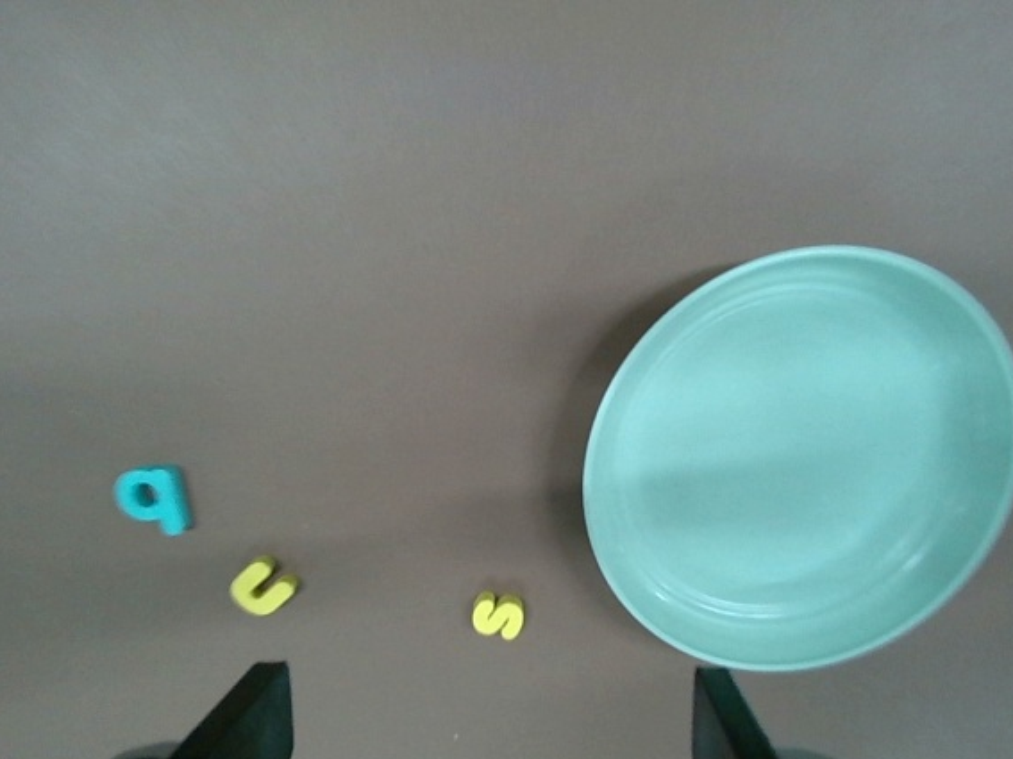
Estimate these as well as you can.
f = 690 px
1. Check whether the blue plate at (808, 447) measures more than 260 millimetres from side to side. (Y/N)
N
